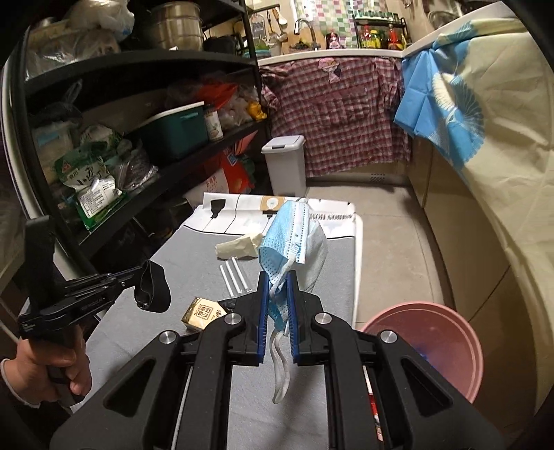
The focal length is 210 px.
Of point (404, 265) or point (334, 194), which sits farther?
point (334, 194)

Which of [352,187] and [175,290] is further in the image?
[352,187]

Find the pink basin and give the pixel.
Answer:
(446,332)

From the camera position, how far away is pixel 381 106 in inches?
34.19

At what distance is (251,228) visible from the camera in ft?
1.642

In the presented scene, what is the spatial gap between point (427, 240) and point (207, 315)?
904mm

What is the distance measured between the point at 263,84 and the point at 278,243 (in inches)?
46.44

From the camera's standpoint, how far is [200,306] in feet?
0.995

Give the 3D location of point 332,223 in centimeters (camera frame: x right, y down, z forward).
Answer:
(12.3, -0.8, 45.5)

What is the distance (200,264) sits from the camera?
0.425 m

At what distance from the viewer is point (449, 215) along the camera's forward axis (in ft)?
1.722

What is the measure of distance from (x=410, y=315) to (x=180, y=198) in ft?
2.411

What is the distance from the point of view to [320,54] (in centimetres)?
82.5

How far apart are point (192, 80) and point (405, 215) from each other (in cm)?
118.0

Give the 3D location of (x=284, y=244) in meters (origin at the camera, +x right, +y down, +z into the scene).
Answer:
(0.005, 0.011, 0.134)

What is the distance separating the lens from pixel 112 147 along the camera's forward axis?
393 mm

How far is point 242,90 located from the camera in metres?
1.032

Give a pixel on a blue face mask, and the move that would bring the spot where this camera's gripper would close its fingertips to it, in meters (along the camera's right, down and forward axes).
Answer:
(291, 235), offset (0.008, -0.031, 0.009)
